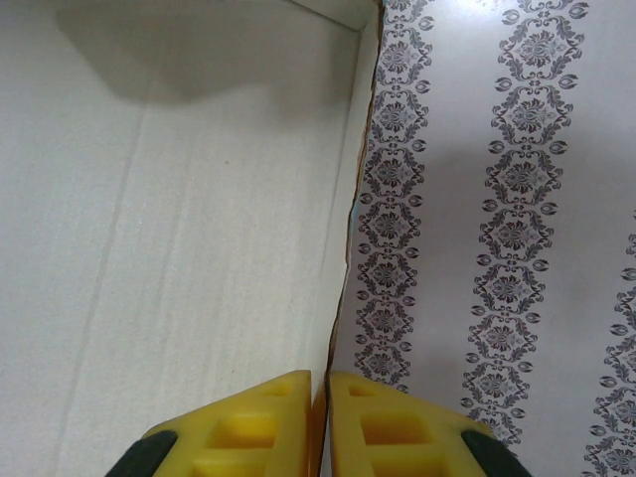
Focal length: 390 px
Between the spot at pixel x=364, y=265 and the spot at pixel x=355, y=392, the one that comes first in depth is the spot at pixel x=355, y=392.
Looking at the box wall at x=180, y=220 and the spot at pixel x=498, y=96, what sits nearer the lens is the box wall at x=180, y=220.
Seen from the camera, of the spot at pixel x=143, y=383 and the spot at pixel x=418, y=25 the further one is the spot at pixel x=418, y=25.
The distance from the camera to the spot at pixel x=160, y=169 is 10.9 centimetres.
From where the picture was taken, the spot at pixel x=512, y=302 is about 42.4 centimetres away.
